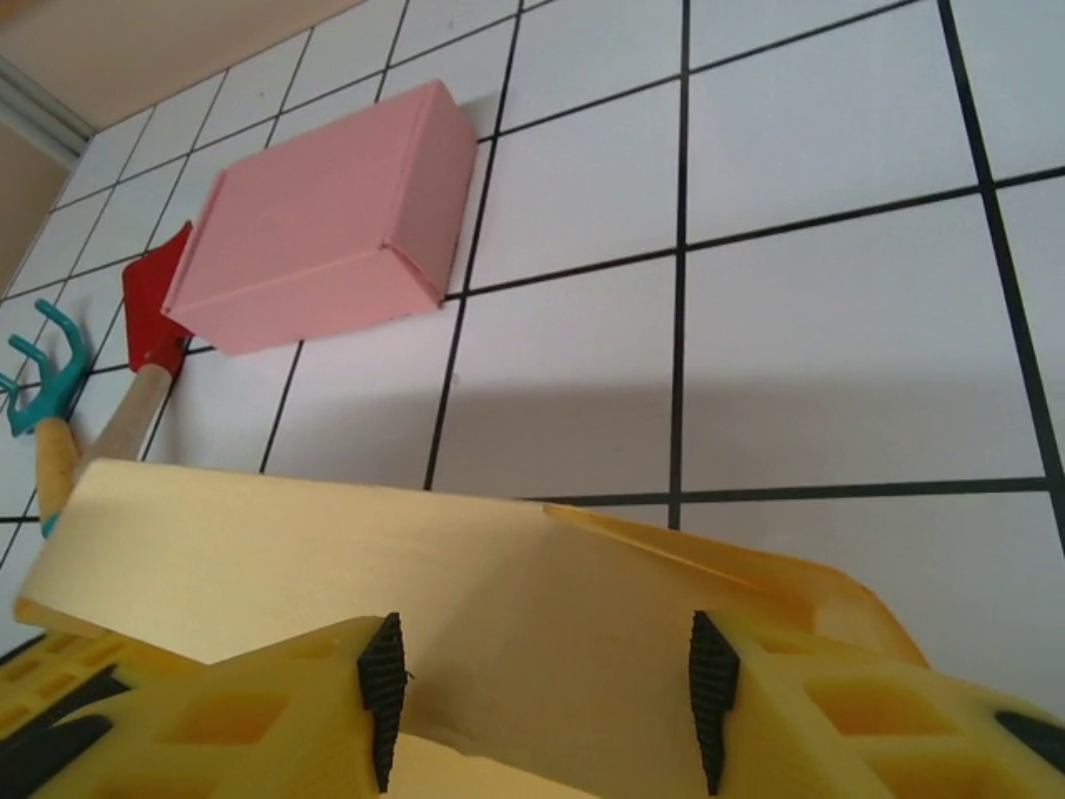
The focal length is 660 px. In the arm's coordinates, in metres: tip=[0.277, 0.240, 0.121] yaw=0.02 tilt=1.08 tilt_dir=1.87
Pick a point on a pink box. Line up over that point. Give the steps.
Pink box: at (326, 233)
Spot straight below the gripper: (568, 657)
Offset right in the image: about -0.137 m
Offset up in the image: about 0.203 m
Image right, in the arm's axes = (cos(yaw), sin(yaw)) = (cos(0.02), sin(0.02)) = (1.000, 0.020)
Image up, in the arm's axes = (-sin(yaw), cos(yaw)) = (-0.020, 1.000)
Move = offset right * image right + offset up * image up = -0.137 * (1.000, 0.020) + 0.203 * (-0.020, 1.000) = (-0.141, 0.200) m
New position = tip + move = (0.277, 0.240) + (-0.141, 0.200) = (0.136, 0.440) m
Length of the move = sqrt((-0.141)^2 + 0.200^2) = 0.245 m
Lined up to begin with (within 0.02 m)? 0.245 >= 0.02, so no
